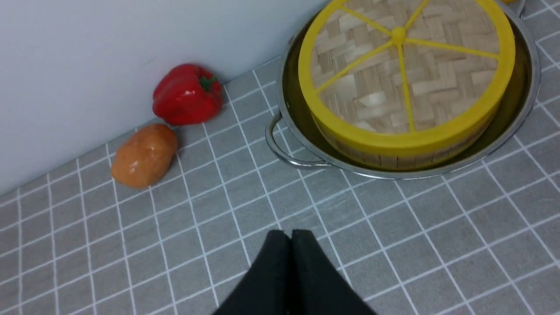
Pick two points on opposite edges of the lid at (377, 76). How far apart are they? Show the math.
True span ≈ 20.3 cm
Edges: (299, 76), (510, 76)
Span in the image = 510 - 299 = 211 px
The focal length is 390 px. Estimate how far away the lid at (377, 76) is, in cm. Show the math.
Distance = focal length * true span / span in the image = 390 * 20.3 / 211 = 37.5 cm
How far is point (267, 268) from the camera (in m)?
0.091
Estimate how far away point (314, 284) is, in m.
0.085
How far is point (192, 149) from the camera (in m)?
0.531
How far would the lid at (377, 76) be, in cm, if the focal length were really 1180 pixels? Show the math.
Distance = focal length * true span / span in the image = 1180 * 20.3 / 211 = 113.5 cm
